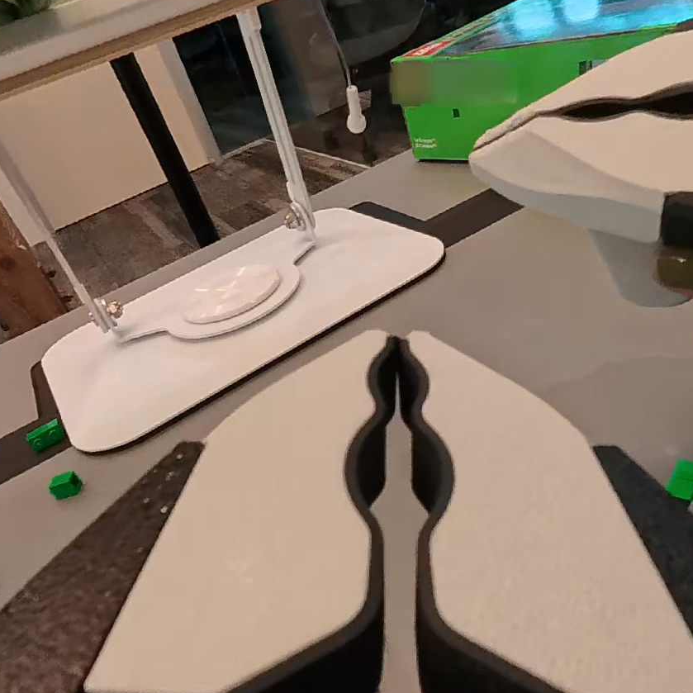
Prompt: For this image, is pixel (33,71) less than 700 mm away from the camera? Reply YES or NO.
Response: YES

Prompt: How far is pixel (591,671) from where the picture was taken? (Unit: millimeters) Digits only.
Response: 62

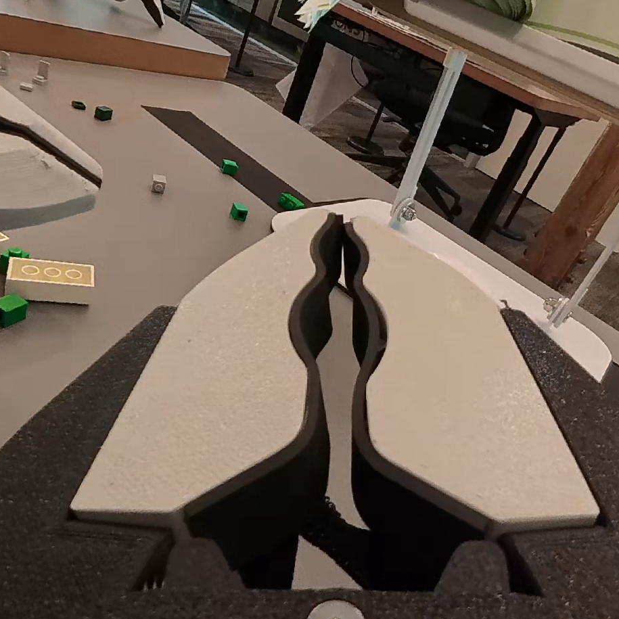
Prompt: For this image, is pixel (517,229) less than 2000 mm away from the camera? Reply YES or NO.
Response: NO

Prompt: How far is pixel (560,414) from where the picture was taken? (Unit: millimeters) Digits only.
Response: 76

